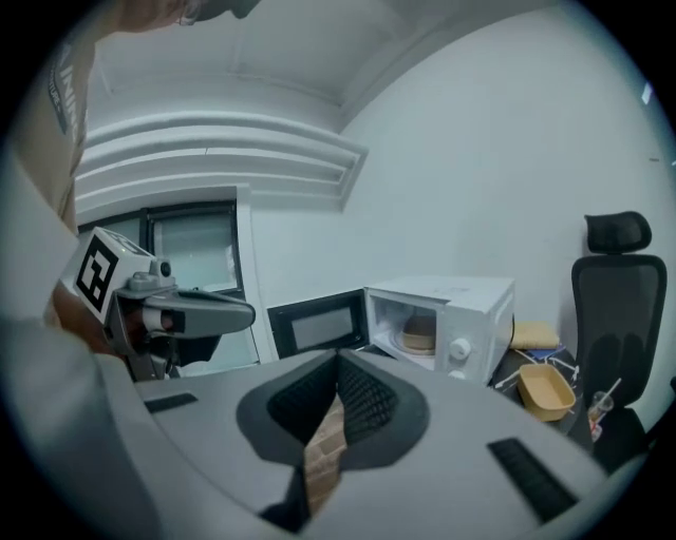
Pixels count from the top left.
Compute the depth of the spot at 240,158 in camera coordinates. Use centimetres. 103.9
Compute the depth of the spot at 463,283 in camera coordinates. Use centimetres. 40.2
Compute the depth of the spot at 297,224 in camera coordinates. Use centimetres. 141.6
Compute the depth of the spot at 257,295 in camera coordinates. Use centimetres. 118.4
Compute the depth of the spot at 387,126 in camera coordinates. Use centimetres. 103.5
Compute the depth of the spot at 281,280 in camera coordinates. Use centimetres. 132.5
